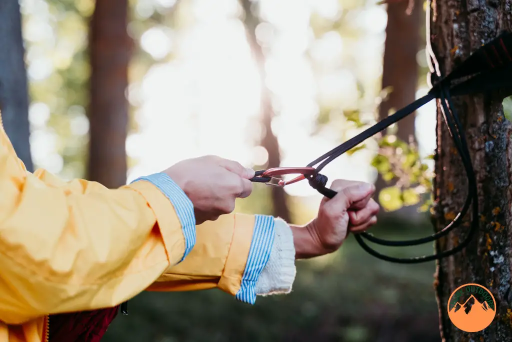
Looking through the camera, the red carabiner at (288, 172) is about 103 centimetres away.
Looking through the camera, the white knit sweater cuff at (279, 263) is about 111 centimetres away.
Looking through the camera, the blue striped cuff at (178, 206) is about 89 centimetres away.
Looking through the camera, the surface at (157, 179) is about 91 centimetres away.
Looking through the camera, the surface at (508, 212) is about 101 centimetres away.
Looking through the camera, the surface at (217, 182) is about 93 centimetres away.
